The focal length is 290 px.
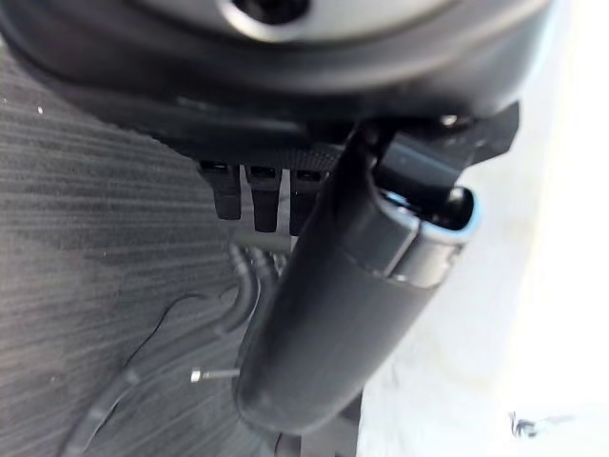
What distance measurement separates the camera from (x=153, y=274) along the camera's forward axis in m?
0.78

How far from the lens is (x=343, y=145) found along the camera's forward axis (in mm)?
63

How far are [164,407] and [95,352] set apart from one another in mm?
286

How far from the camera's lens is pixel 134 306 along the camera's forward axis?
2.435ft

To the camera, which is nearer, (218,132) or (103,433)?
(218,132)

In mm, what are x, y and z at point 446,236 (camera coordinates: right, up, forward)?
(24, 0, 55)

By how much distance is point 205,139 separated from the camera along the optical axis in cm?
6.7

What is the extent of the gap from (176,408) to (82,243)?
56.2cm

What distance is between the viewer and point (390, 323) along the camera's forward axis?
0.211 ft

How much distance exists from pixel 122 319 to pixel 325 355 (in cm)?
82.9

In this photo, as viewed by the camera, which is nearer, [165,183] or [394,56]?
[394,56]

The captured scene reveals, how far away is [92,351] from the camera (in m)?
0.67

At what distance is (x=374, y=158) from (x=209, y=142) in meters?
0.04

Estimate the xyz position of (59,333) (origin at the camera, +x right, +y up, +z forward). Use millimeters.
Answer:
(-548, -203, 615)

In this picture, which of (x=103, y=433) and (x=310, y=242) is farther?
(x=103, y=433)

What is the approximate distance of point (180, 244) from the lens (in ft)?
2.73

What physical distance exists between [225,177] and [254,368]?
7.6 centimetres

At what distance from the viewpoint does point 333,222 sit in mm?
60

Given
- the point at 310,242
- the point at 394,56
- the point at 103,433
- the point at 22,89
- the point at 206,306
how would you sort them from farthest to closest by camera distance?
the point at 206,306 → the point at 103,433 → the point at 22,89 → the point at 310,242 → the point at 394,56

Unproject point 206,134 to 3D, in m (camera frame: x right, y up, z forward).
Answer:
(-0.024, 0.023, 0.063)

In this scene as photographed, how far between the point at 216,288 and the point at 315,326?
3.160 feet

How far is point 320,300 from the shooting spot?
64mm

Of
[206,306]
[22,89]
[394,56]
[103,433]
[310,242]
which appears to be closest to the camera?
[394,56]
